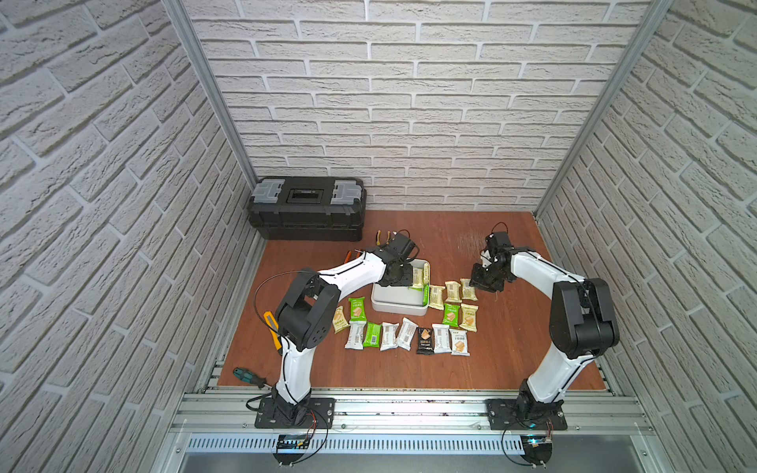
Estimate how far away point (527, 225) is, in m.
1.201
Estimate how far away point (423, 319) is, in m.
0.930
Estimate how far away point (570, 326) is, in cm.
49.5
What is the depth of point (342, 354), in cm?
85.8
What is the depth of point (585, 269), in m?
0.985
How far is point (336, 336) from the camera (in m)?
0.894
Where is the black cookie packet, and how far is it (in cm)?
(425, 335), 87.6 cm
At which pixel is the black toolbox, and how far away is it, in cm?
(316, 209), 99.7 cm
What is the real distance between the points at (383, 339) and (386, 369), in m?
0.086
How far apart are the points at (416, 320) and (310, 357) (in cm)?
41.1
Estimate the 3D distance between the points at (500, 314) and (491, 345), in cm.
11.5
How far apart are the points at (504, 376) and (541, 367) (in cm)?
23.8
